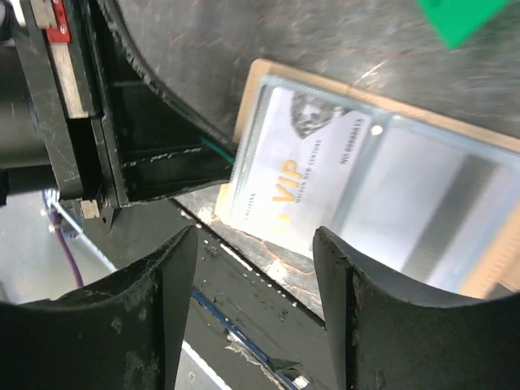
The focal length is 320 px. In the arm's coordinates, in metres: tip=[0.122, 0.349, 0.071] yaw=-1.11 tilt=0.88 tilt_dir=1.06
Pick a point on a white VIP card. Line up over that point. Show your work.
White VIP card: at (305, 152)
Going straight down, the gripper lands at: (300, 212)
Offset right in the image ≈ 0.004 m
Offset up in the image ≈ 0.036 m
Image right, in the arm's axes = (cos(yaw), sin(yaw)) = (cos(-1.11), sin(-1.11)) = (0.445, -0.896)
Image up, in the arm's axes = (-sin(yaw), cos(yaw)) = (0.896, 0.445)
Move = offset right × image right + offset up × image up = 0.004 × (0.445, -0.896) + 0.036 × (0.896, 0.445) = (0.034, 0.012) m
New position = tip + move = (0.122, 0.349) + (0.034, 0.012) = (0.156, 0.361) m
Length of the move = √(0.034² + 0.012²) = 0.036 m
Lined up already (within 0.02 m)? 0.036 ≥ 0.02, so no
